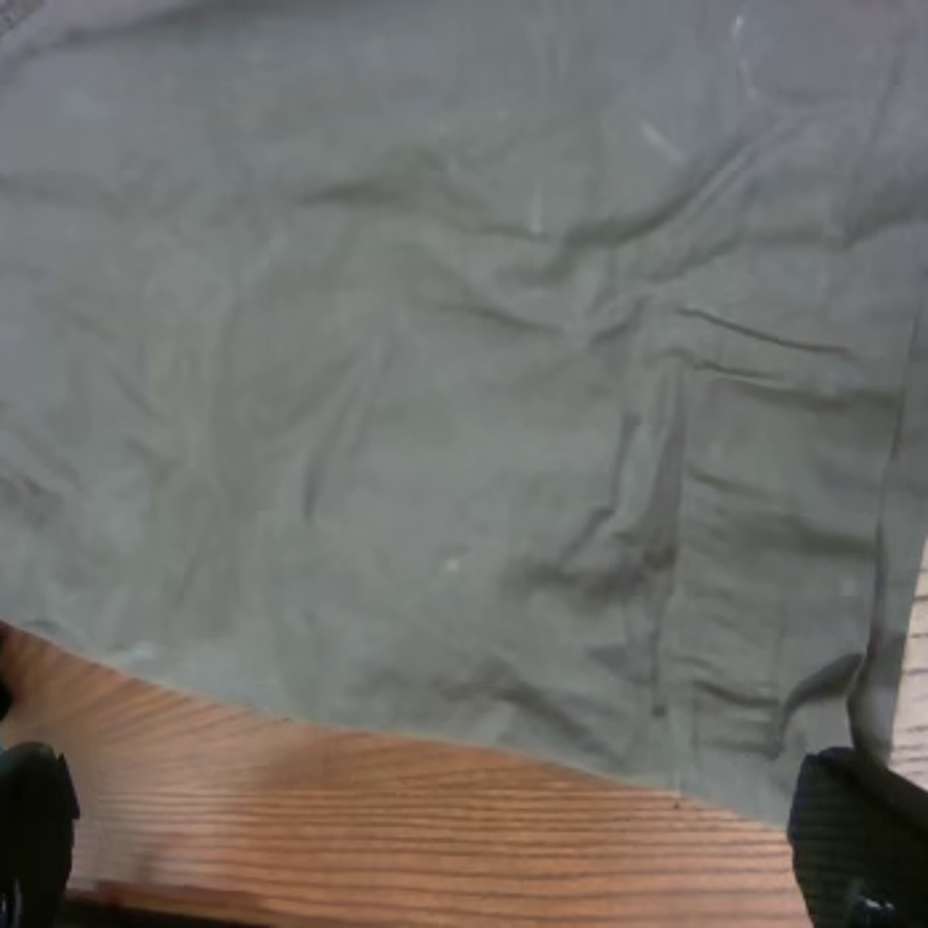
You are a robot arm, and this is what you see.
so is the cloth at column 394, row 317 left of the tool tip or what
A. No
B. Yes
B

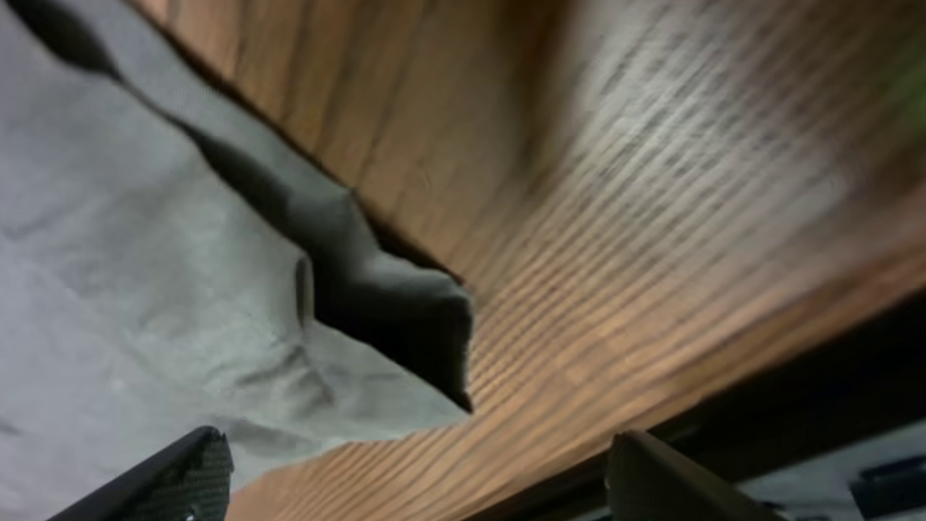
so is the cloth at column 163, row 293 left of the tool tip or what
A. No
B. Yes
B

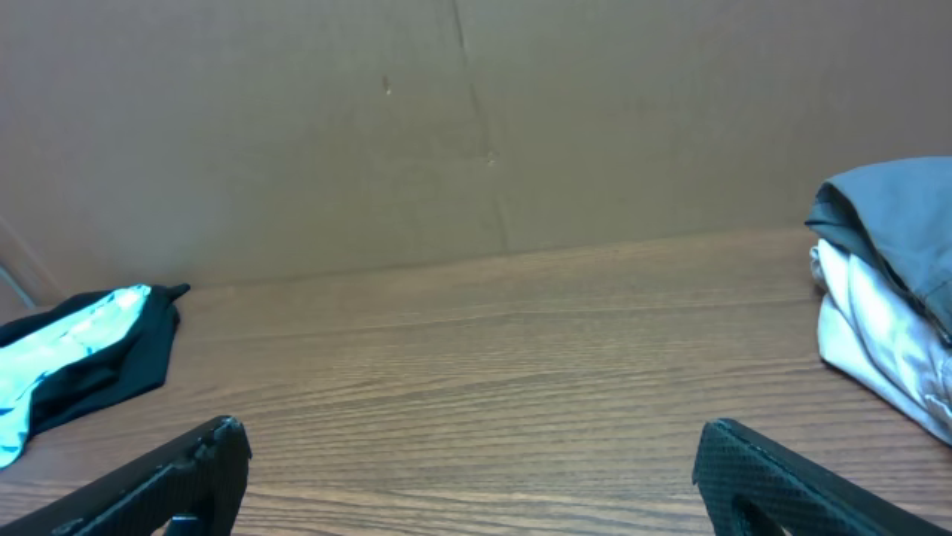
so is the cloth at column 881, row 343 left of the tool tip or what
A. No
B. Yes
A

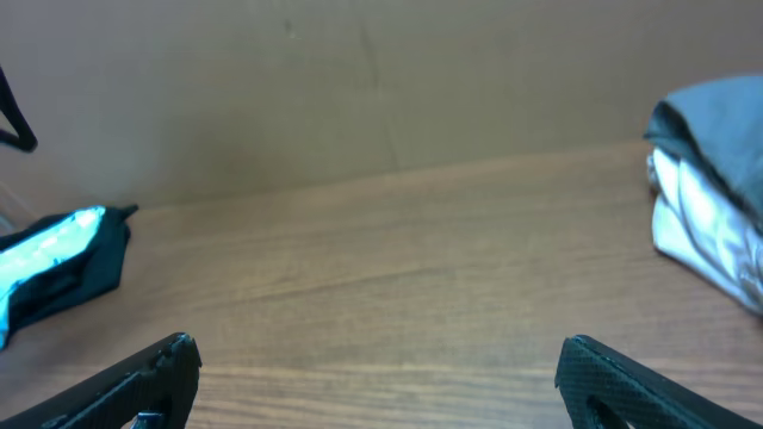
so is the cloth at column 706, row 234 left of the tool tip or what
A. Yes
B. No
B

